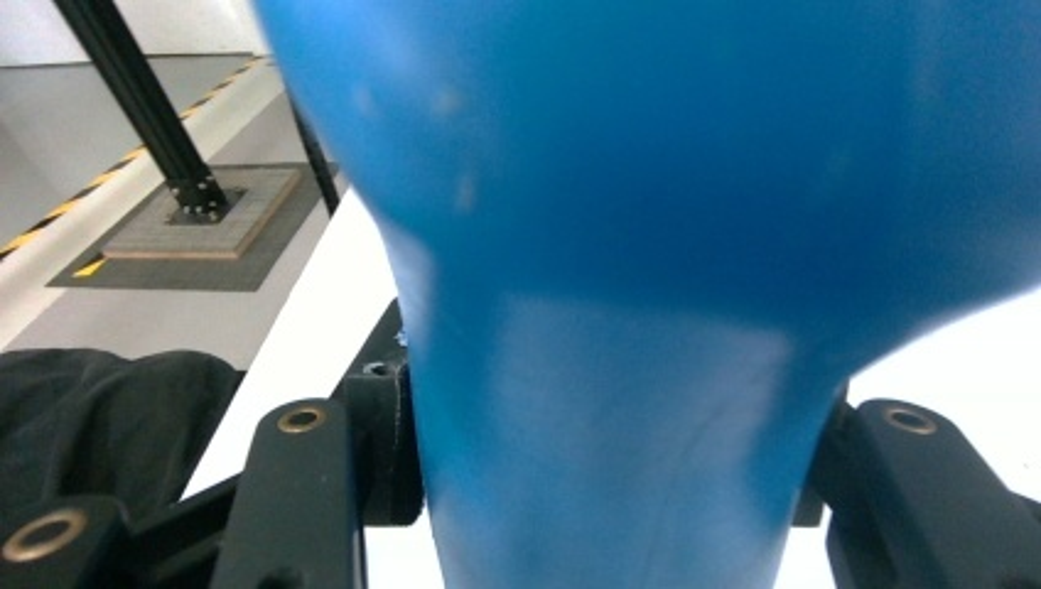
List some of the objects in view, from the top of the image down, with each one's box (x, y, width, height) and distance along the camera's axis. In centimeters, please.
black metal post: [54, 0, 174, 221]; 136.4 cm
gray floor mat: [49, 164, 270, 128]; 143.5 cm

